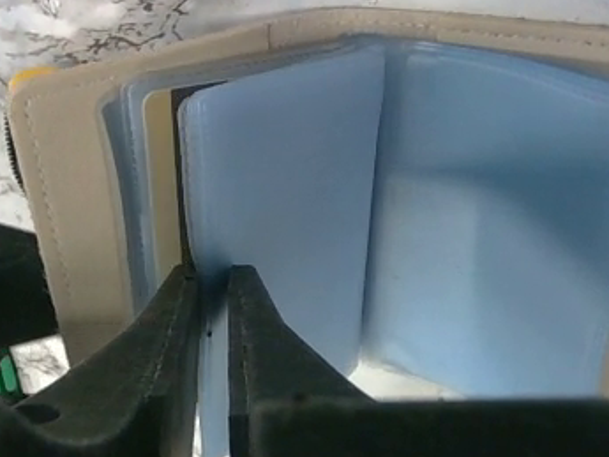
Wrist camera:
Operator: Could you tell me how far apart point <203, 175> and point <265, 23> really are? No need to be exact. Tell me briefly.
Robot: Around 6 cm, point to point.
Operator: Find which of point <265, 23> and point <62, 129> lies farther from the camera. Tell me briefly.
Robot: Looks like point <265, 23>.
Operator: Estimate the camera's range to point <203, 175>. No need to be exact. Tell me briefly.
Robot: 13 cm, roughly.
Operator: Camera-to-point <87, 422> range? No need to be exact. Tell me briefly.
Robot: The depth is 7 cm.
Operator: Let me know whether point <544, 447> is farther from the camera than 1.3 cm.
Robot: Yes
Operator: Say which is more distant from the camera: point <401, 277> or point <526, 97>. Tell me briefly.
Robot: Point <401, 277> is further.
